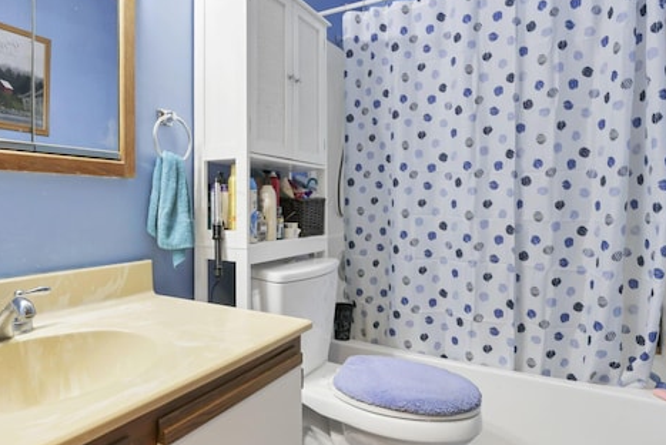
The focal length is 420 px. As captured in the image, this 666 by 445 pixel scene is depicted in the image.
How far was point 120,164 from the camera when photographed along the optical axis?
1141 millimetres

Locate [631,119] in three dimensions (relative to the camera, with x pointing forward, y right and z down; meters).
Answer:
(1.76, 1.15, -0.41)

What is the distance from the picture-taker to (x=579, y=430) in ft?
5.77

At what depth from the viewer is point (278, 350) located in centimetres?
94

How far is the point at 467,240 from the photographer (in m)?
1.99

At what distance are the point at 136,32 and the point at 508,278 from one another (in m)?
1.73

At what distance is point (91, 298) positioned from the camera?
107 centimetres

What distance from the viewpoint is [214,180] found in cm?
146

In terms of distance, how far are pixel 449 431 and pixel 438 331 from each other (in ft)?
2.77

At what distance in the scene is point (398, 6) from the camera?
2.07 metres

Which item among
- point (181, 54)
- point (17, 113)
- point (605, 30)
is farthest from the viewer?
point (605, 30)

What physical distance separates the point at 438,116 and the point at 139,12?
1.37 m

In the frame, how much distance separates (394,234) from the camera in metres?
2.13

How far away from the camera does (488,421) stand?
6.19 feet

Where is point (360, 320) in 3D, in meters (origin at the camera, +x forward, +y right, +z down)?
(2.25, 0.13, 0.51)

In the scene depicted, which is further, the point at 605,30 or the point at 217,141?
the point at 605,30

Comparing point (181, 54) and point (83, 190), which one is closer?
point (83, 190)

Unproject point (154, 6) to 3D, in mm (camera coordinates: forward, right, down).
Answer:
(1250, -567, -686)

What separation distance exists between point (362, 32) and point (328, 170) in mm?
736

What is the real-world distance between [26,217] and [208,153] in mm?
590

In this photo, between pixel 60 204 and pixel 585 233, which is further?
pixel 585 233

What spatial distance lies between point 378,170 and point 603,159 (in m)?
0.93

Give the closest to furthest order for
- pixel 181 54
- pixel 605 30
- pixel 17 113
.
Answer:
pixel 17 113 < pixel 181 54 < pixel 605 30
